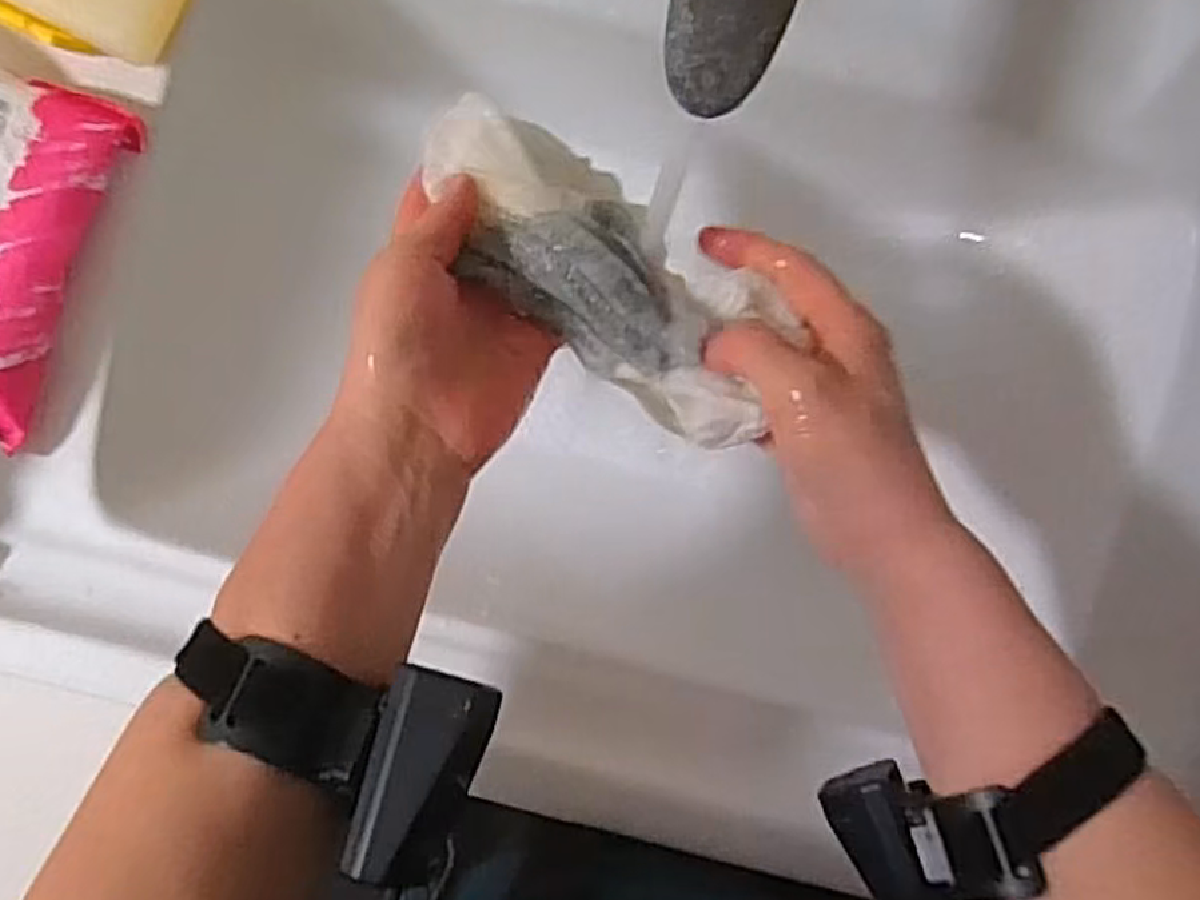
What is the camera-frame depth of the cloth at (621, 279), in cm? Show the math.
Edges: (419, 170), (765, 420)
True size across the line of sight: about 17.6 cm
Size in pixels = sqrt((765 - 419)^2 + (420 - 170)^2) = 427 px
Focal length: about 950 px
Depth = focal length * true size / size in pixels = 950 * 17.6 / 427 = 39.2 cm
